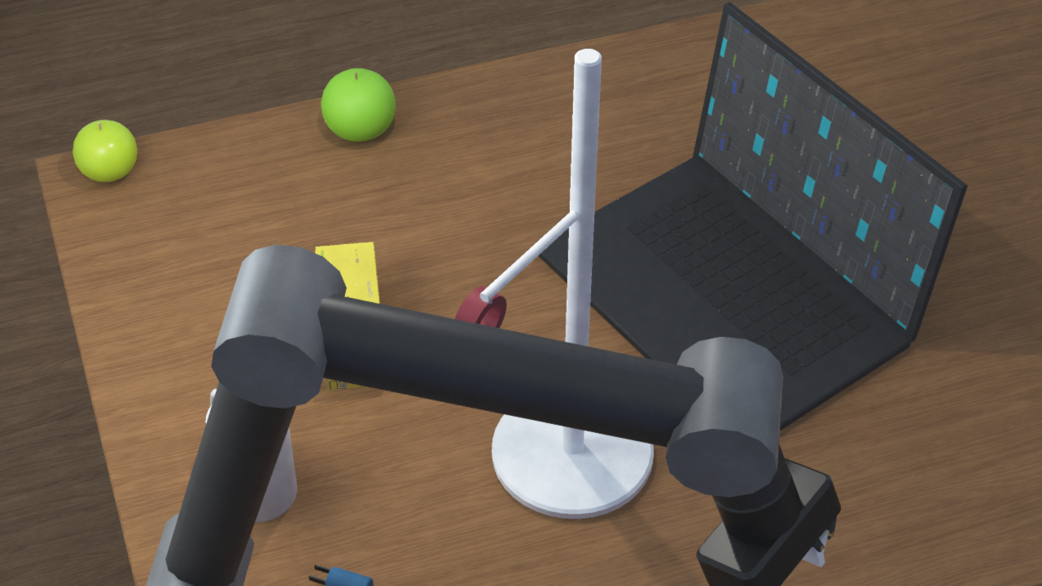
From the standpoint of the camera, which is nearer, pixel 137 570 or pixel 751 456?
pixel 751 456

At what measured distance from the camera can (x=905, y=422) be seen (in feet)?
6.426

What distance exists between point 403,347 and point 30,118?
2279 mm

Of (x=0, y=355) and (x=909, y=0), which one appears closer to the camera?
(x=909, y=0)

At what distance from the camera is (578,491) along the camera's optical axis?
1.882 metres

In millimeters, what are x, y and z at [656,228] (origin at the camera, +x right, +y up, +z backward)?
(147, 70, -2121)

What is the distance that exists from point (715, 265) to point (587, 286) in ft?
1.252

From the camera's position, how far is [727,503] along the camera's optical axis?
4.813 feet

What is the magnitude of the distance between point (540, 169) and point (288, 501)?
0.528 m

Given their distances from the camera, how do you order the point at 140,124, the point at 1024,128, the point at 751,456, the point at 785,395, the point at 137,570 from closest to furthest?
the point at 751,456 → the point at 137,570 → the point at 785,395 → the point at 1024,128 → the point at 140,124

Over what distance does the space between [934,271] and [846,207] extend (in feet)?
0.405

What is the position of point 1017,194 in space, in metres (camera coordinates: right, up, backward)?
(0.554, 0.109, -2.176)

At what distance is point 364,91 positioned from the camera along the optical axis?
2.175 metres

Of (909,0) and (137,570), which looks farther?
(909,0)

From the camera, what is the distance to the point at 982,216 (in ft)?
7.062

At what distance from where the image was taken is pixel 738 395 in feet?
4.610

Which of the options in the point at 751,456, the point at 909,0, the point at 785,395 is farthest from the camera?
the point at 909,0

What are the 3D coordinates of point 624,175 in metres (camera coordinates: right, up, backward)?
(0.117, 0.132, -2.194)

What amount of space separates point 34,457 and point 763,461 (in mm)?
1835

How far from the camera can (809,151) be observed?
79.97 inches

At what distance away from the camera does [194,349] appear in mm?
2019

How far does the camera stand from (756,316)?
2.036m

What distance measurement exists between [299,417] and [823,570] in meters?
0.540
